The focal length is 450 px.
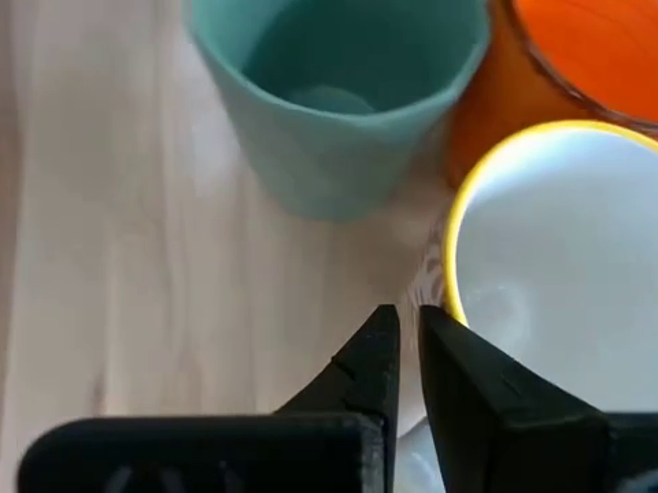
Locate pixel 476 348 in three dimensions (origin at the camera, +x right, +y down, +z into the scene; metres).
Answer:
(0.027, 0.019, 0.078)

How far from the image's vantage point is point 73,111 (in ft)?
0.889

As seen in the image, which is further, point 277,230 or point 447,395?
point 277,230

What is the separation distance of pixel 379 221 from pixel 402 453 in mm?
105

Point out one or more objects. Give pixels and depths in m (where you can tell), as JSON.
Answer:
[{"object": "teal mug", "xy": [339, 102], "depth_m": 0.230}, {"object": "yellow-rimmed mug", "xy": [609, 274]}]

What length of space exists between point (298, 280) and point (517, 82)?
0.397 feet

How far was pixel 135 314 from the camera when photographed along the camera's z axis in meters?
0.240

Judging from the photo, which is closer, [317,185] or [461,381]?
[461,381]

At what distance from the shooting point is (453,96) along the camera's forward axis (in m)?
0.126

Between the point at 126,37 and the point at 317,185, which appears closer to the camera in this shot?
the point at 317,185

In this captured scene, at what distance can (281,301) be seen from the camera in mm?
201

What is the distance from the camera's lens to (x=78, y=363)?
0.757 ft

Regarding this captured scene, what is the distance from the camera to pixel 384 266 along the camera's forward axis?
0.210 m

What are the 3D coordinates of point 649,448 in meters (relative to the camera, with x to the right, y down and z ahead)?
(0.026, 0.016, 0.033)

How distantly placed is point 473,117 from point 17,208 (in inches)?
9.38

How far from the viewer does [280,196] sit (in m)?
0.199

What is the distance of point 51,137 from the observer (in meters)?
0.265

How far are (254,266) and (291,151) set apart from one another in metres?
0.118
